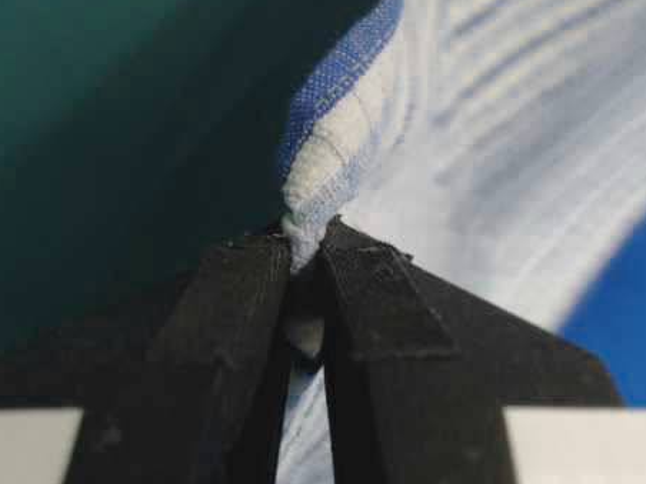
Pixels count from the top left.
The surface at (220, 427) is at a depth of 9.0 centimetres.
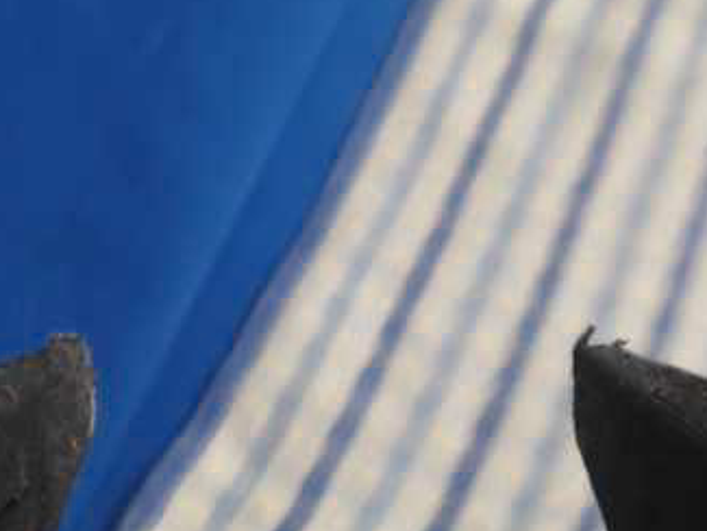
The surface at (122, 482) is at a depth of 28.0 centimetres.
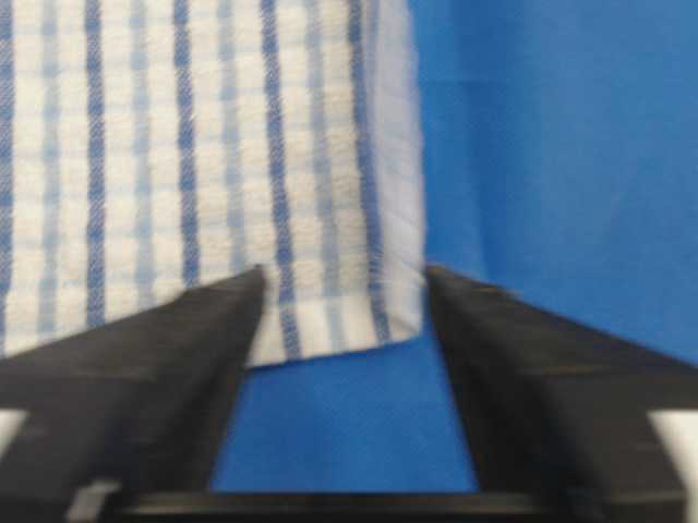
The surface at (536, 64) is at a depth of 21.3 centimetres.
